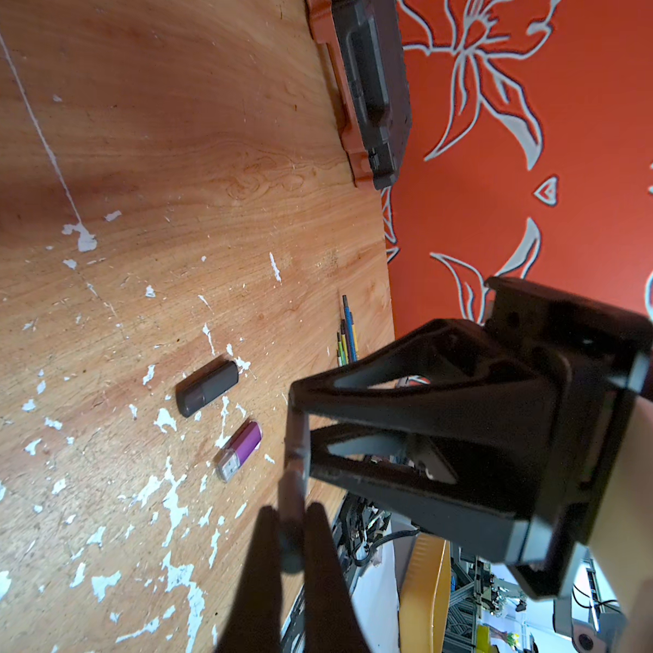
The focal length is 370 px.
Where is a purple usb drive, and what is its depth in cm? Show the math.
Position in the image: (246, 438)
Edges: (217, 474), (259, 425)
Size in pixels = sqrt((259 - 217)^2 + (474 - 425)^2) = 65 px
True size: about 4.8 cm
Distance = focal length * true size / size in pixels = 370 * 4.8 / 65 = 27.3 cm
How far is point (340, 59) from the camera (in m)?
0.410
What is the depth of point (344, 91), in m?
0.427
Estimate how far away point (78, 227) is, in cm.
17.7
